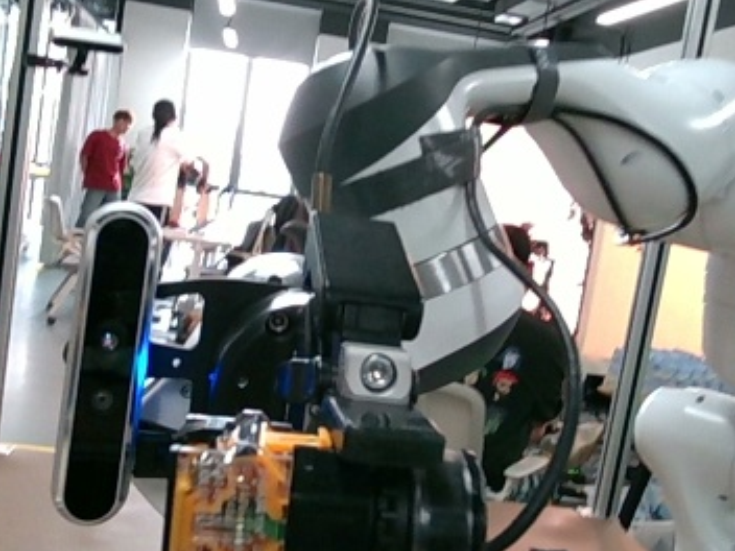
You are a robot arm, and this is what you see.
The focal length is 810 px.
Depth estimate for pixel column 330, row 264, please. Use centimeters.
Approximately 30.0 cm.
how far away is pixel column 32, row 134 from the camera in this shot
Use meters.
Approximately 1.376 m.
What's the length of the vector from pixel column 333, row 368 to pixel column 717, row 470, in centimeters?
Approximately 74.0 cm.
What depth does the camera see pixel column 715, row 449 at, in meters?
Approximately 0.873 m.
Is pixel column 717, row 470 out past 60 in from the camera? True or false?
False.
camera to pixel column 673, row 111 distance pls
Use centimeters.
Approximately 62.0 cm.
